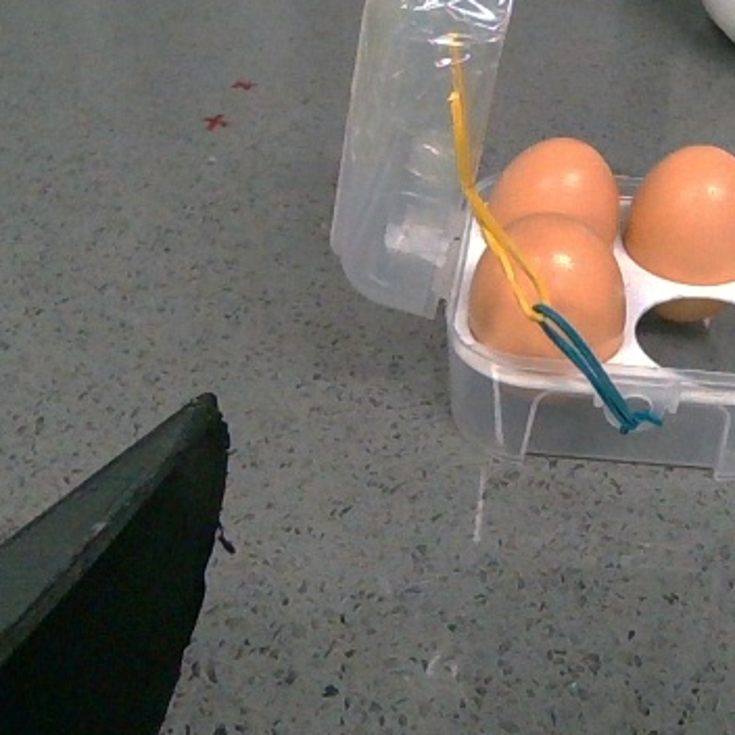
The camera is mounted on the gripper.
Looking at this frame, how far are the fingertips from the empty cup near 702,339?
[a] 0.32 m
[b] 0.17 m
-> [b] 0.17 m
